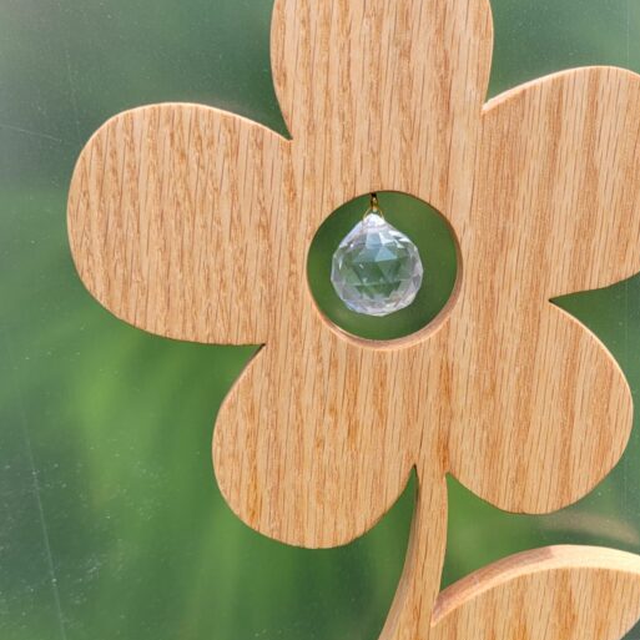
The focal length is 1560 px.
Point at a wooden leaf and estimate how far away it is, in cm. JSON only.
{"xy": [534, 619], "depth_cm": 35.3}
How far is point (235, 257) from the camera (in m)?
0.322
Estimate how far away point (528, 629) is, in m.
0.354
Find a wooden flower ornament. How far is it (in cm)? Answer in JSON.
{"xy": [436, 386], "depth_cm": 33.8}
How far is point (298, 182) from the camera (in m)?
0.320
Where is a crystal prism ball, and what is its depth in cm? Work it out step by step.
Position in the image: (376, 267)
Edge pixels: (372, 208), (379, 315)
Size in the image = sqrt((379 - 372)^2 + (315 - 208)^2) = 107 px
Physical size ≈ 2.3 cm
Distance from the camera = focal length * physical size / size in the image = 1560 * 2.3 / 107 = 33.5 cm
